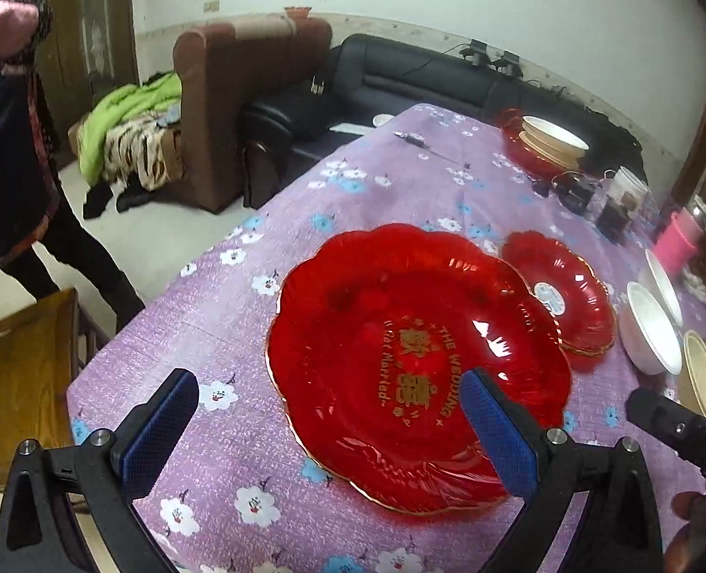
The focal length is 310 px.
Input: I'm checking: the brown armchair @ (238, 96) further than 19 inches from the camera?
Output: Yes
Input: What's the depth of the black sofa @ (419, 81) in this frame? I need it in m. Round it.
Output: Depth: 1.23 metres.
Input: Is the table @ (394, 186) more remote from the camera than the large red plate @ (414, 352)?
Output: Yes
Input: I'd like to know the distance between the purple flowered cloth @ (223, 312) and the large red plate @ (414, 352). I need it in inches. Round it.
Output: They're about 5 inches apart.
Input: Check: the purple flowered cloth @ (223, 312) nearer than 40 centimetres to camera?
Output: Yes
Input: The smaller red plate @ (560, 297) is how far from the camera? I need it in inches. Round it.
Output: Depth: 11 inches.
